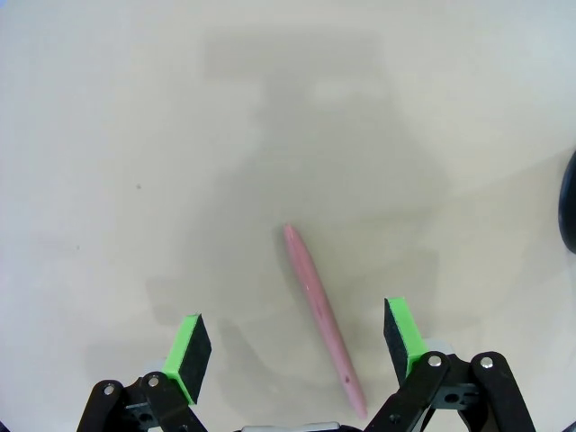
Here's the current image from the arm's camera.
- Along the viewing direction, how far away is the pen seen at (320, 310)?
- Approximately 16.7 cm.
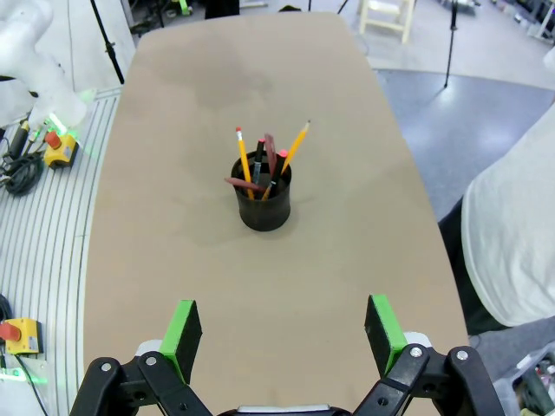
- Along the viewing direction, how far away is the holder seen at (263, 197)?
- Approximately 45.1 cm.
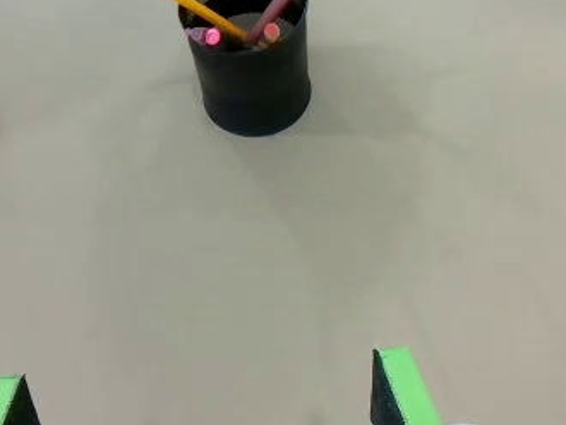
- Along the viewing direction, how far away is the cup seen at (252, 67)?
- Approximately 37.7 cm.
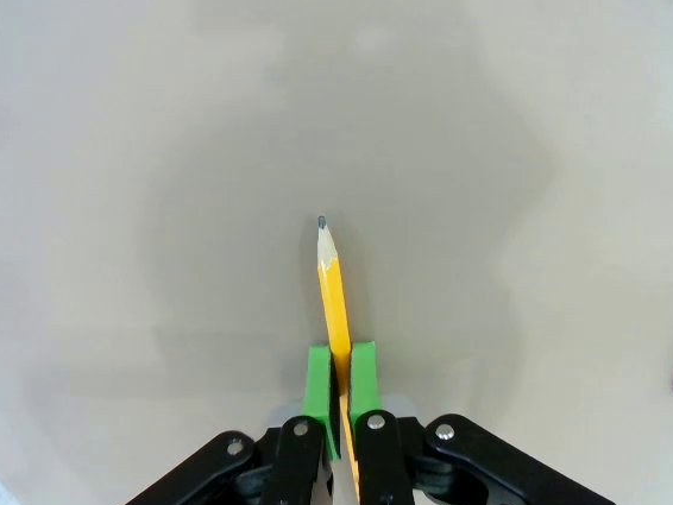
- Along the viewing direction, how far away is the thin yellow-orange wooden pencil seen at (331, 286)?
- Approximately 14.0 cm.
